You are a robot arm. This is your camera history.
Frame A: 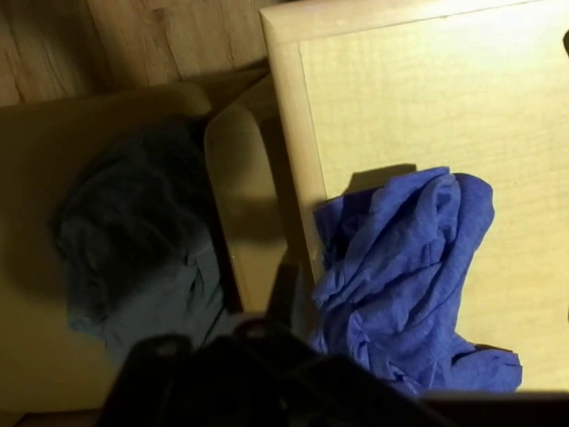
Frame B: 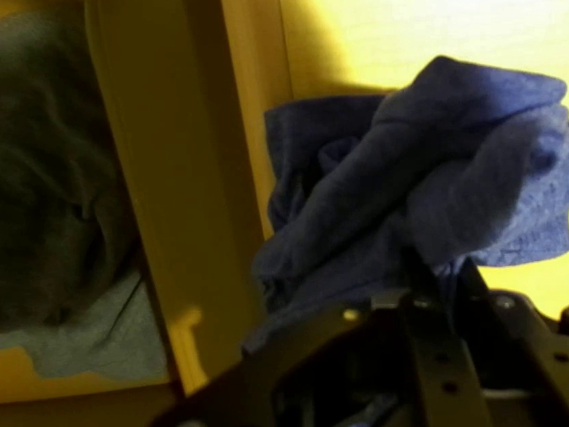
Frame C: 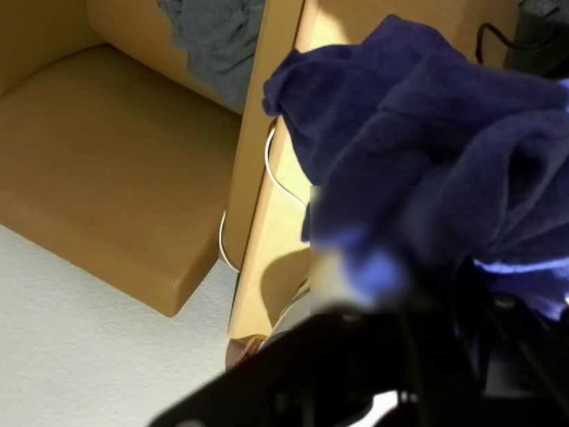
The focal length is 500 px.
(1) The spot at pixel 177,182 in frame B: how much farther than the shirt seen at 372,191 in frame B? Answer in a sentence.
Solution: That's about 0.169 m.
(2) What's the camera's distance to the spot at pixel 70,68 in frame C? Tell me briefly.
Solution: About 1.255 m from the camera.
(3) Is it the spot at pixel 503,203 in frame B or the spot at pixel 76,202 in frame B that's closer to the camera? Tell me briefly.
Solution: the spot at pixel 503,203 in frame B
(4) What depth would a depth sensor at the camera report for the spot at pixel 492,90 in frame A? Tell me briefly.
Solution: Around 0.351 m.
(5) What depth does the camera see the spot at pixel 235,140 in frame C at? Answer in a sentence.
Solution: It's roughly 1.196 m from the lens.
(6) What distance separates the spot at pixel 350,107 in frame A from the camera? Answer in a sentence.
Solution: I'd estimate 0.366 m.
